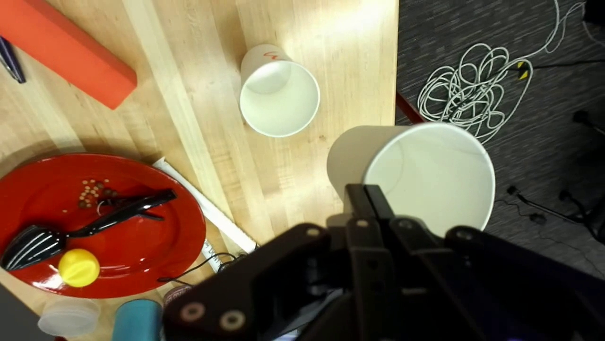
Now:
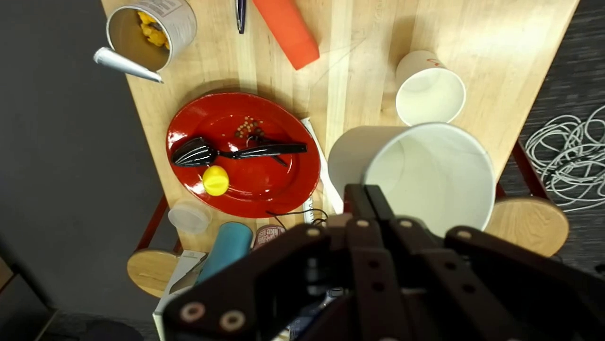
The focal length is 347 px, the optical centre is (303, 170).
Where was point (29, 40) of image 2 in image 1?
out of view
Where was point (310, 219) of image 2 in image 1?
[217, 266]
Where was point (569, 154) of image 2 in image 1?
[455, 101]
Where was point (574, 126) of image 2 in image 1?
[450, 75]
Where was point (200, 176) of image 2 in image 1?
[56, 269]
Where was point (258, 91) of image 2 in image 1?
[85, 146]
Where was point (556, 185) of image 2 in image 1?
hidden
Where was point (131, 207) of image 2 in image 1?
hidden
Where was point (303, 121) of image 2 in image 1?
[157, 164]
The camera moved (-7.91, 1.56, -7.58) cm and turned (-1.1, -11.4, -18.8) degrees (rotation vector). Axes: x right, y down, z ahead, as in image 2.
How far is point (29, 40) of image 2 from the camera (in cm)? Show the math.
In image 1: out of view, so can't triangulate
Depth by eye ≈ 162.1 cm
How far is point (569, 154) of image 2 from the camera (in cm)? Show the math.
In image 1: (455, 101)
Lens distortion: small
With the camera's turn undone = (455, 101) rotated by (1.1, 11.4, 18.8) degrees = (564, 157)
Disparity in x = 564 - 569 = -5 px, too small to triangulate
Depth by eye ≈ 167.8 cm
